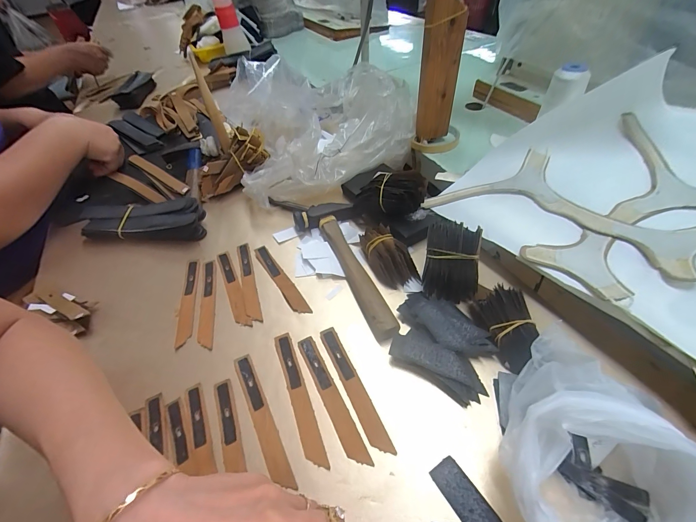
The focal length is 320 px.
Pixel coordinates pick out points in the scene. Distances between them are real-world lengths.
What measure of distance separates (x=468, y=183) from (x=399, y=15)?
0.909 meters

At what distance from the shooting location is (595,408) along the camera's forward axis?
19.1 cm

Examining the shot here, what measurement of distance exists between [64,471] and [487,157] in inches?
19.89

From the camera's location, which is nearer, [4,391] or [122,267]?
[4,391]

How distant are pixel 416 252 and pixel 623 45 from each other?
41.5 cm

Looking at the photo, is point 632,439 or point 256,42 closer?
point 632,439

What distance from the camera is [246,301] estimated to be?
36.6cm

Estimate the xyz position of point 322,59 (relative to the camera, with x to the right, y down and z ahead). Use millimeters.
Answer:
(-80, -635, 1002)

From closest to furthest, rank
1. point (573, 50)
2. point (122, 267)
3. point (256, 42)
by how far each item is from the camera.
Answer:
point (122, 267)
point (573, 50)
point (256, 42)

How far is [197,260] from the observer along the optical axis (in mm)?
416

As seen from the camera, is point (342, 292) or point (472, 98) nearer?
point (342, 292)

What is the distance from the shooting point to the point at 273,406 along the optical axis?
289mm

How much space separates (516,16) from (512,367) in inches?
22.59

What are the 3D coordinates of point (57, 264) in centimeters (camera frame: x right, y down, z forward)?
(-40.8, 0.5, 44.7)

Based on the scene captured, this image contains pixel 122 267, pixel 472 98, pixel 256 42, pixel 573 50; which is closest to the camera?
pixel 122 267

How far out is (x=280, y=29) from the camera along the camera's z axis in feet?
3.268

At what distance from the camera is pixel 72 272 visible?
43.4cm

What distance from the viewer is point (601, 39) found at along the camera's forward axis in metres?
0.458

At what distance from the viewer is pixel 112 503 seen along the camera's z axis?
0.170 m

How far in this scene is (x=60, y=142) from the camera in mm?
459

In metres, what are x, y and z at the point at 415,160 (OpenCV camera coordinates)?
(0.106, -0.159, 0.503)

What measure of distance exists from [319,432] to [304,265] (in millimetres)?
190

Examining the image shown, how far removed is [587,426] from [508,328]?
10.3 cm
